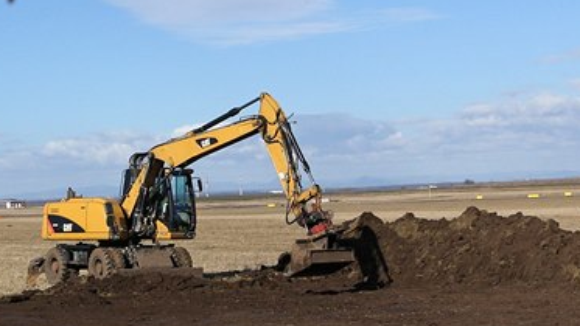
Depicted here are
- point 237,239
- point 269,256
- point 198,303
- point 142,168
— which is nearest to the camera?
point 198,303

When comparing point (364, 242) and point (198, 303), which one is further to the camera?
point (364, 242)

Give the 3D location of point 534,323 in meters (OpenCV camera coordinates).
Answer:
(4.22, 2.78, 19.23)

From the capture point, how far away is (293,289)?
26323mm

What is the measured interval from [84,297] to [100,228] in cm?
415

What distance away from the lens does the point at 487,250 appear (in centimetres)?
2750

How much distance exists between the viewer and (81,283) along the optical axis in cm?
2700

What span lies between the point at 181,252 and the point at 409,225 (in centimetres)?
619

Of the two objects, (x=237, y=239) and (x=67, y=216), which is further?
(x=237, y=239)

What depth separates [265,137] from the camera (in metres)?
26.8

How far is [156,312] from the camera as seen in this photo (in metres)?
22.5

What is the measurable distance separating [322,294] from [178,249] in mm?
4978

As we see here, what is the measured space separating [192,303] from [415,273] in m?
6.76

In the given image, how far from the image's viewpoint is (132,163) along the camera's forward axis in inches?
1141

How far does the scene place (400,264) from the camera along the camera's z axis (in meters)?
28.6

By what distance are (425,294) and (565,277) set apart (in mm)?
3197

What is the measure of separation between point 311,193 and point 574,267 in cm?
622

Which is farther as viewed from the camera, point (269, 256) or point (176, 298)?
point (269, 256)

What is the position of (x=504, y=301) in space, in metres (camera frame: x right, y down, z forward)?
(4.42, 2.87, 22.94)

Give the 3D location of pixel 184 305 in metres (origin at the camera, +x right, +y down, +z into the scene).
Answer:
(-2.28, 3.07, 23.74)

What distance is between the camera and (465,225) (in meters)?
28.9

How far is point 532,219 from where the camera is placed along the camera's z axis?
92.3ft

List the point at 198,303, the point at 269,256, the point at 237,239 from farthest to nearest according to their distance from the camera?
1. the point at 237,239
2. the point at 269,256
3. the point at 198,303
